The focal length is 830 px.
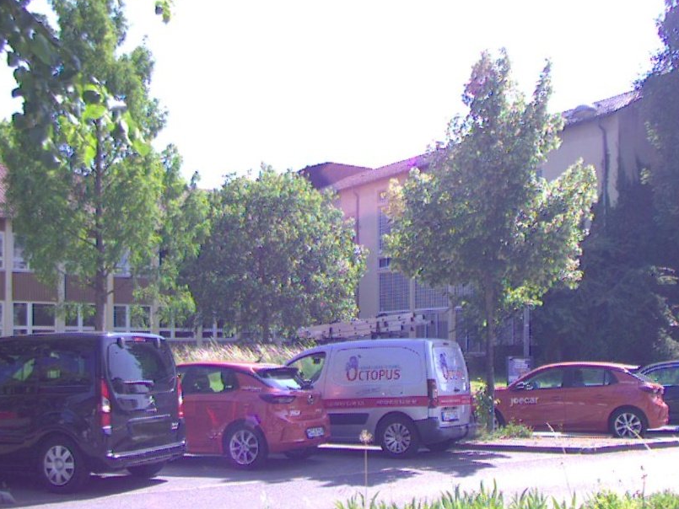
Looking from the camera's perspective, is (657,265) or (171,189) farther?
(657,265)

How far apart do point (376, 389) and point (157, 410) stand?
3846 mm

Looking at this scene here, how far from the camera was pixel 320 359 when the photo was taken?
42.7 feet

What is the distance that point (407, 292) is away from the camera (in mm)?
51787

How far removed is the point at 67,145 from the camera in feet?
14.8

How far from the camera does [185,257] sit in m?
33.8

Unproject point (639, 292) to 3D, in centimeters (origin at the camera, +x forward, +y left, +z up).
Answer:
(3665, -1295, -165)

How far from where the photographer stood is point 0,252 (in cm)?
4383

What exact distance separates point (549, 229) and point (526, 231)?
0.95 m

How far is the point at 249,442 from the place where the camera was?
10821 millimetres

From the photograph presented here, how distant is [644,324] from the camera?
36084 millimetres

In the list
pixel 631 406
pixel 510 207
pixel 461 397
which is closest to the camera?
pixel 461 397

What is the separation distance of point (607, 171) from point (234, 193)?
1784 cm

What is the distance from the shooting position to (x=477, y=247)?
15302mm

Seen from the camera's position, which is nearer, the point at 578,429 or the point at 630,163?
the point at 578,429

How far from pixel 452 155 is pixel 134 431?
336 inches

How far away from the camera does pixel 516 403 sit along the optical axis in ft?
51.9

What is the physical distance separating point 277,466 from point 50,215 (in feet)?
59.8

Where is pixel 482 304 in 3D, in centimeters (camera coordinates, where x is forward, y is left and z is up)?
(1502, -254, -89)

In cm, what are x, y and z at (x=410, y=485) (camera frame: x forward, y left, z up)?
(894, -77, -243)

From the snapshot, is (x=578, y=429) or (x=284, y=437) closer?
(x=284, y=437)

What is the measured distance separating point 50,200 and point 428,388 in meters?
17.8

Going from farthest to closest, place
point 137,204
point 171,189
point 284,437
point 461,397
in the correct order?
1. point 171,189
2. point 137,204
3. point 461,397
4. point 284,437
